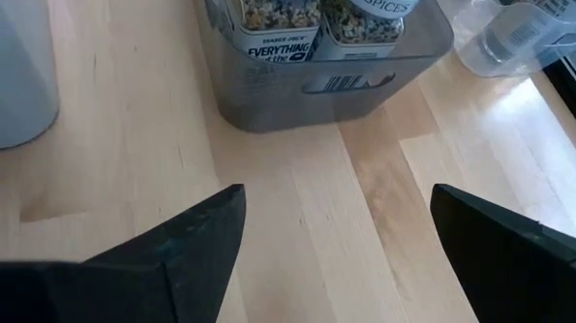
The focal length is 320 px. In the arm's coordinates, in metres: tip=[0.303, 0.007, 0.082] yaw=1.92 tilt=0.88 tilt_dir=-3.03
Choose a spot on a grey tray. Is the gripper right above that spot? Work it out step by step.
Grey tray: at (267, 101)
Where the gripper would land: (283, 249)
Gap right in the image ≈ -0.022 m
Gap up in the image ≈ 0.071 m
Image right, in the arm's axes = (cos(yaw), sin(yaw)) = (cos(1.92), sin(1.92)) = (-0.342, 0.940)
Image up, in the arm's axes = (-sin(yaw), cos(yaw)) = (-0.940, -0.342)
Move = gap right × image right + gap up × image up = -0.022 × (-0.342, 0.940) + 0.071 × (-0.940, -0.342) = (-0.059, -0.045) m
New position = tip + move = (0.303, 0.007) + (-0.059, -0.045) = (0.244, -0.038) m
Length of the move = √((-0.059)² + (-0.045)²) = 0.074 m
Lined up (within 0.02 m)? 0.074 ≥ 0.02, so no
